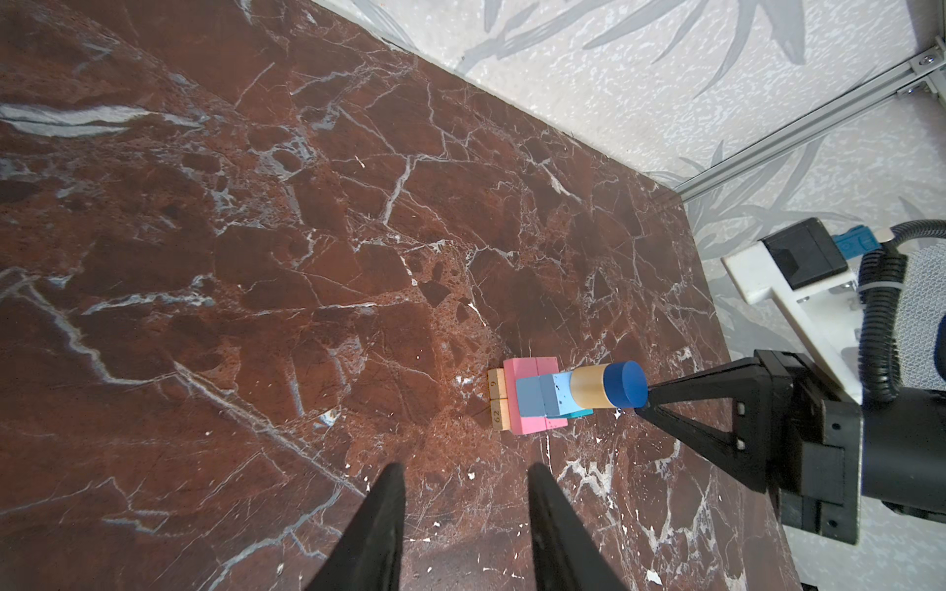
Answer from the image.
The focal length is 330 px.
The dark blue cylinder at column 625, row 392 would fall on which page of a book spread, right or left, if the image is printed mirrored?
Left
Pulling the dark blue cylinder at column 625, row 392 toward the side edge of the photo it's closest to: right or left?
Right
